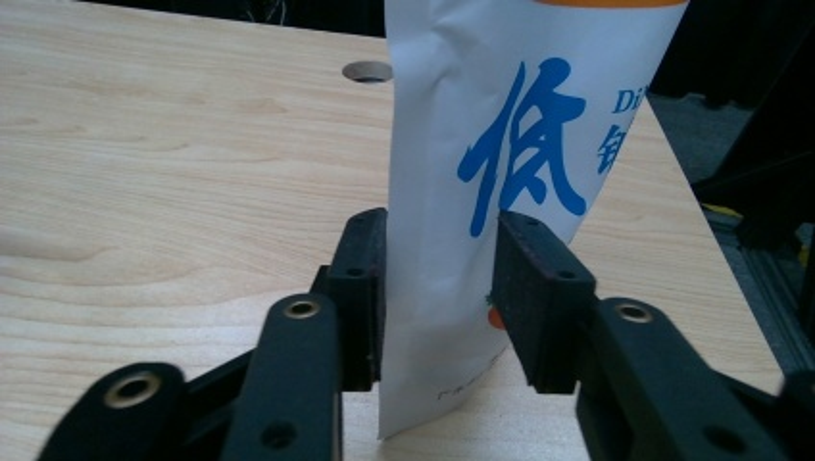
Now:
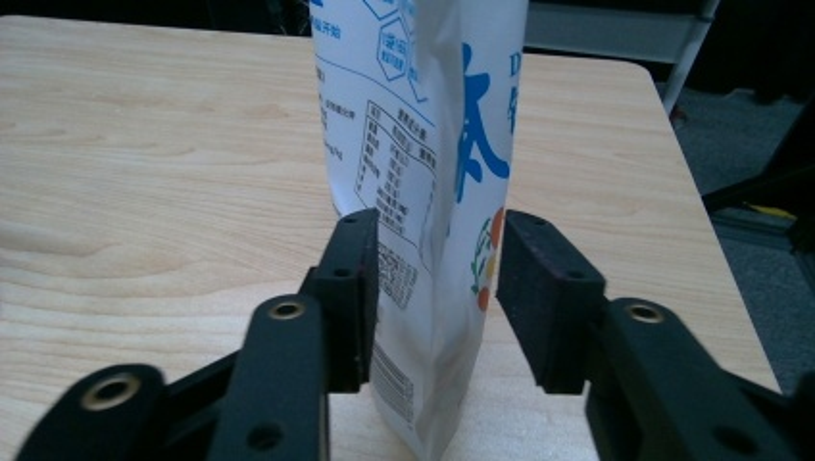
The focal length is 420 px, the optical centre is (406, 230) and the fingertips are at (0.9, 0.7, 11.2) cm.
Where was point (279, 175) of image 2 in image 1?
[284, 175]
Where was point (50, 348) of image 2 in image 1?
[53, 365]
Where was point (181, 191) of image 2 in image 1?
[180, 190]
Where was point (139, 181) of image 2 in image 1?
[131, 178]
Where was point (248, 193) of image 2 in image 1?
[254, 193]
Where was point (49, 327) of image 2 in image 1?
[48, 341]
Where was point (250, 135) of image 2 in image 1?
[248, 131]
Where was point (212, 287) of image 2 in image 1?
[227, 294]
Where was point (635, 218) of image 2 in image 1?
[641, 223]
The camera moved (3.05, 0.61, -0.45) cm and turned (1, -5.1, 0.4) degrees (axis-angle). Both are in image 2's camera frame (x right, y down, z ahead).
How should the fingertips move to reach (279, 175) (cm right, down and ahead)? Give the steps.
Same point in image 1: (284, 175)
Lens distortion: small
Without the rotation = (284, 175) rotated by (-1, 5.1, -0.4) degrees = (323, 184)
Disparity in x = 323 - 279 = 44 px
Pixels from centre = 323 - 406 = -83 px
Depth = (focal length · move right - pixels from centre · move ahead) / disparity = (420 · 3.05 - (-83) · (-0.45)) / 44 = (1281 - 37.35) / 44 = 1243.65 / 44 = 28.3 cm
Right of the camera = (x - centre x) · depth / focal length = (279 - 406) · 28.3 / 420 = -8.6 cm
Down from the camera = (y - centre y) · depth / focal length = (175 - 230) · 28.3 / 420 = -3.7 cm
Offset = (right, down, depth) - fingertips = (-8.6, -3.7, 28.3) - (0.9, 0.7, 11.2) = (-9.5, -4.4, 17.1) cm
Is that point where the fingertips would close? no
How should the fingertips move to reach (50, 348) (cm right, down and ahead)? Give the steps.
Same point in image 1: (53, 365)
Lens distortion: small
Without the rotation = (53, 365) rotated by (-1, 5.1, -0.4) degrees = (112, 366)
Disparity in x = 112 - 50 = 62 px
Pixels from centre = 112 - 406 = -294 px
Depth = (focal length · move right - pixels from centre · move ahead) / disparity = (420 · 3.05 - (-294) · (-0.45)) / 62 = (1281 - 132.3) / 62 = 1148.7 / 62 = 18.5 cm
Right of the camera ≈ -15.9 cm
Down from the camera ≈ 5.3 cm
Offset = (right, down, depth) - fingertips = (-15.9, 5.3, 18.5) - (0.9, 0.7, 11.2) = (-16.8, 4.6, 7.3) cm
Is that point where the fingertips would close? no
